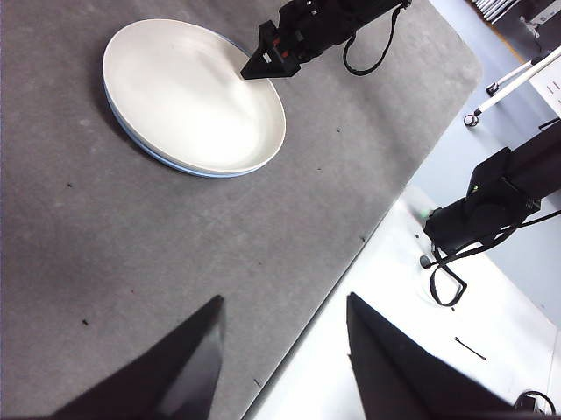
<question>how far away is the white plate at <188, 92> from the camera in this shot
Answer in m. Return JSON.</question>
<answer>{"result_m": 0.460}</answer>
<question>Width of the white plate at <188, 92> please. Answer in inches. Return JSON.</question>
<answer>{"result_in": 8.0}</answer>
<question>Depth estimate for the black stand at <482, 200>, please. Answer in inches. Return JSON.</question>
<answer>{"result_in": 18.2}</answer>
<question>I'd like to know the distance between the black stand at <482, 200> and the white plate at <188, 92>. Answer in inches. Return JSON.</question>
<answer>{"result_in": 14.2}</answer>
